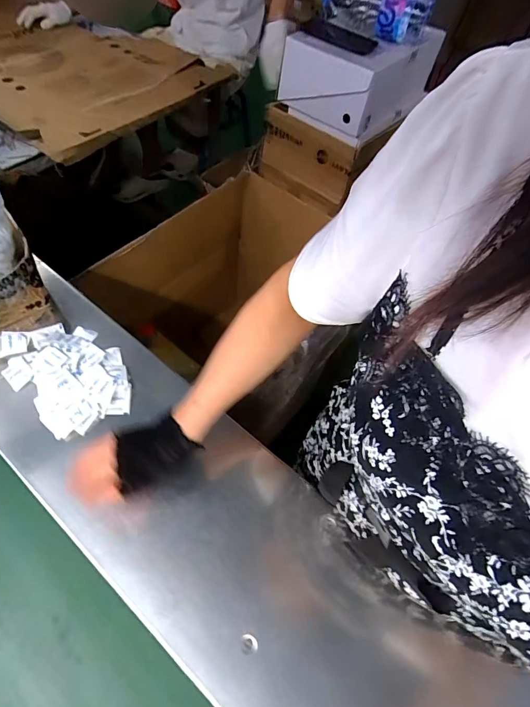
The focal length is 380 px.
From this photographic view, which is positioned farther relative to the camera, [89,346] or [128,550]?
[89,346]

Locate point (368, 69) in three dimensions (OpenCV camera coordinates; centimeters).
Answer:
(20.0, -55.4, 74.6)

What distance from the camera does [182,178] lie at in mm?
1644

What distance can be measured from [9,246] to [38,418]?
269 mm

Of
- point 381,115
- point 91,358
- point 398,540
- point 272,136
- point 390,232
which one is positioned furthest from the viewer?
point 272,136

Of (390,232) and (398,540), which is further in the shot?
(398,540)

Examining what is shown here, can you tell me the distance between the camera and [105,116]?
2.925 ft

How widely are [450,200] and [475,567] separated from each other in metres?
0.203

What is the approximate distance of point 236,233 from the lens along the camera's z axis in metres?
1.269

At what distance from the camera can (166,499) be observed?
46.6 cm

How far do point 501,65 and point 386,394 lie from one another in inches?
6.77

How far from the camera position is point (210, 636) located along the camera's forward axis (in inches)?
16.13

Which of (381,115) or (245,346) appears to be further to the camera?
(381,115)

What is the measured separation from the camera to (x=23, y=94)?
36.97 inches

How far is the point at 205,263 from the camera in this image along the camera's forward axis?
1.236m

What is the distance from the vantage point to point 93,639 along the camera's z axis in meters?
0.420

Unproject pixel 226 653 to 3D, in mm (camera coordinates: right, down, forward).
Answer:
(-41, 314, 402)

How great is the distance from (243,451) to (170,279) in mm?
636

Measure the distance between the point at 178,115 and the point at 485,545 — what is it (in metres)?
1.301

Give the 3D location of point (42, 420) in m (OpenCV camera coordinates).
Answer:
(-0.301, 0.090, 0.506)

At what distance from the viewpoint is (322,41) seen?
0.790 m

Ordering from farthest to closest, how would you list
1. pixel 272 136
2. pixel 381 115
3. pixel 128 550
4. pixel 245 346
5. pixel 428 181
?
pixel 272 136 → pixel 381 115 → pixel 128 550 → pixel 245 346 → pixel 428 181

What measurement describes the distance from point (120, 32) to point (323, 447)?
1.399 metres
